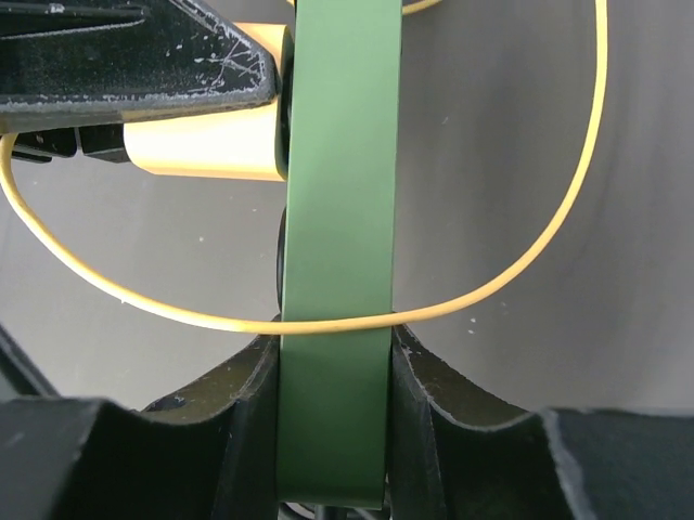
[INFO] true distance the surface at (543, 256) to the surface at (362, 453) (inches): 4.6
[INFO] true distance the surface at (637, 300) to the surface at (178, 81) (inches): 6.9
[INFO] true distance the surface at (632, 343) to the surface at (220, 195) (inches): 8.7
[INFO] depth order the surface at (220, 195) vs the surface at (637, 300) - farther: surface at (220, 195)
